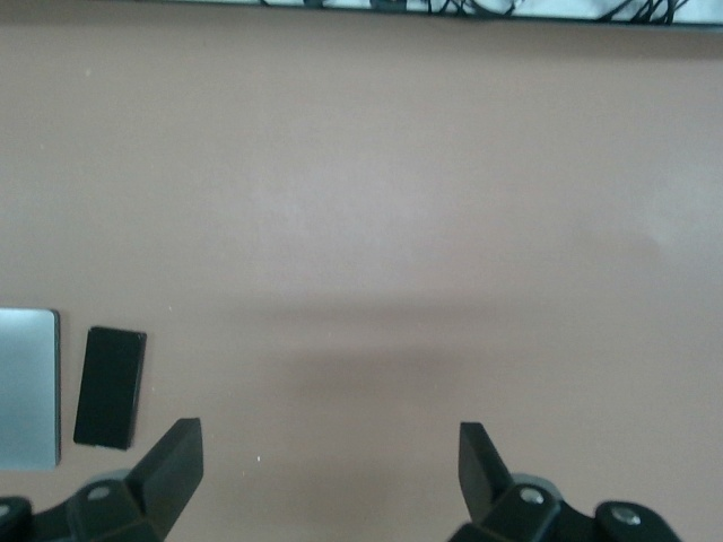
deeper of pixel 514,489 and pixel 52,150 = pixel 52,150
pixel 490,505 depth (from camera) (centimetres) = 11.3
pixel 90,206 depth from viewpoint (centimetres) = 56.1
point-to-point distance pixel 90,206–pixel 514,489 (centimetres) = 61.5
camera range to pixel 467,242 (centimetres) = 58.3
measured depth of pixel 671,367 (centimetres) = 60.6
